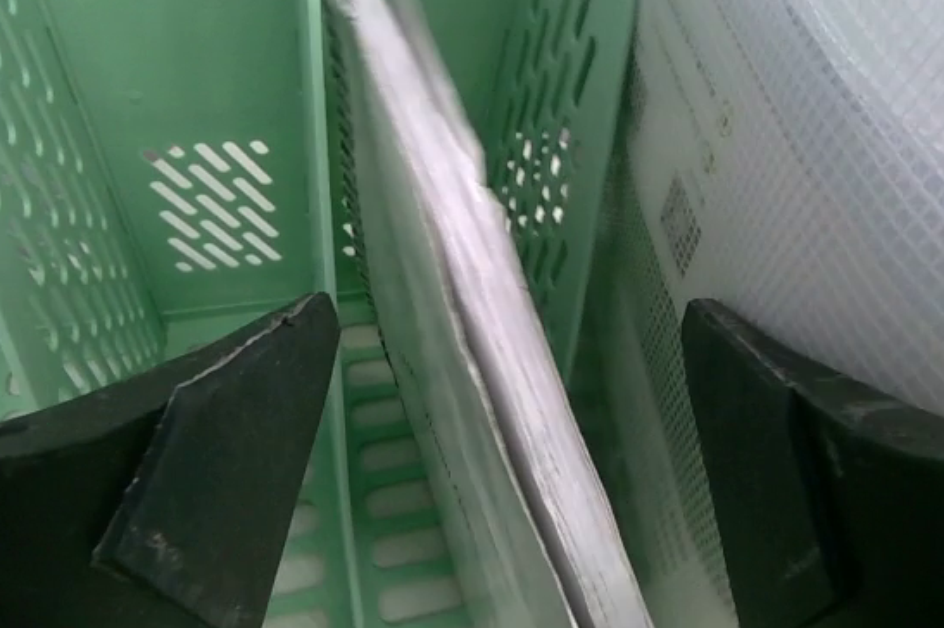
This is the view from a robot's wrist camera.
how far ahead along the gripper direction is the perforated divider at [73, 316]
Tell me briefly.
=> Looks like 3.3 centimetres.
Estimate the left/right move needed to align the gripper with the perforated divider at [73, 316]. Tell me briefly.
=> It's 14.1 centimetres left.
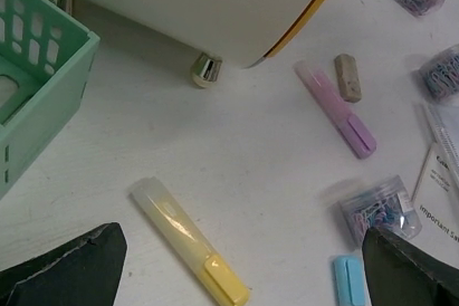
how far ahead along the gripper direction is the pink highlighter at [314, 78]
Tell me briefly.
=> Looks like 28.7 centimetres.
Estimate the left/right move needed to align the gripper with the pink highlighter at [314, 78]. Tell me briefly.
=> It's 6.1 centimetres right.
